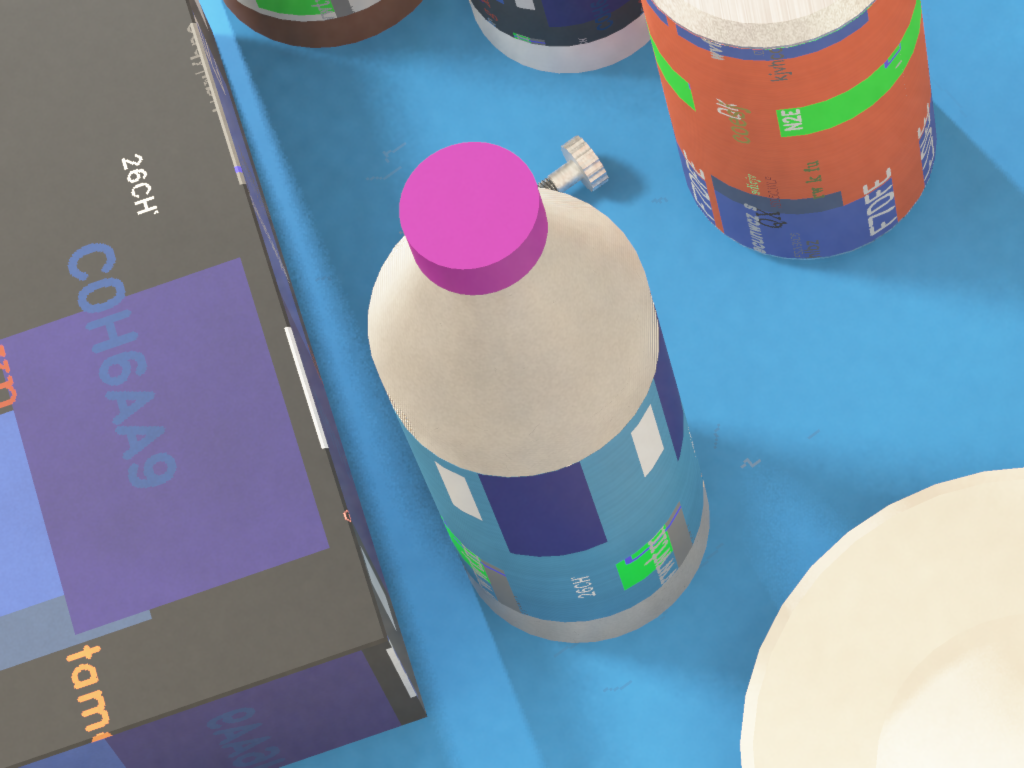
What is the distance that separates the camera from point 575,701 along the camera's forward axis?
1.00 meters

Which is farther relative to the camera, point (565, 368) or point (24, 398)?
point (24, 398)

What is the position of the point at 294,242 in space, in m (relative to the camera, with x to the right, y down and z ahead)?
(-0.057, -0.037, 1.067)

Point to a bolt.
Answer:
[576,168]

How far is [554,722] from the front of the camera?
100.2 cm

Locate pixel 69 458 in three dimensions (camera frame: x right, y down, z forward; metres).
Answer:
(-0.108, 0.018, 0.988)

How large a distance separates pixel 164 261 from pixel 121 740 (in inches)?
4.84

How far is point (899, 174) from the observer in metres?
1.02

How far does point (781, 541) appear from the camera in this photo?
3.322ft

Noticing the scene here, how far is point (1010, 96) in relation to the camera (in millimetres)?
1053

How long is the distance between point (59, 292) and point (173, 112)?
2.18 inches

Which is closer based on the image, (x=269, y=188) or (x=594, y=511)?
(x=594, y=511)

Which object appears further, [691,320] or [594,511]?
[691,320]

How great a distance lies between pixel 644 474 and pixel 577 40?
162 millimetres

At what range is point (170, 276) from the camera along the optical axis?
1.00m

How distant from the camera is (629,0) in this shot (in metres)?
1.05

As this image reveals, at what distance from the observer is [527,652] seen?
3.316 feet

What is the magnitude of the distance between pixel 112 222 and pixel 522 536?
0.14 meters
